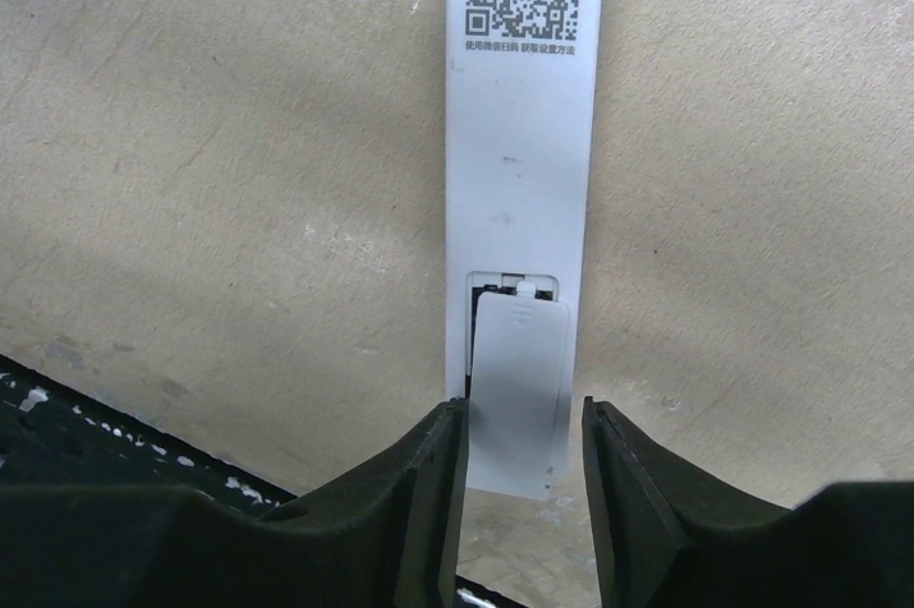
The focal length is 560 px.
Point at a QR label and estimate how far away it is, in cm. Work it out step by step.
Location: (540, 26)
Edges: (467, 17), (578, 17)
Span in pixels = 578 - 467 = 111 px
Physical span ≈ 2.5 cm
Distance = focal length · physical span / span in pixels = 560 · 2.5 / 111 = 12.6 cm
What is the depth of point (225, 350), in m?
0.177
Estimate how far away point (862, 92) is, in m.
0.144
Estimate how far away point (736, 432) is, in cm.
17.6
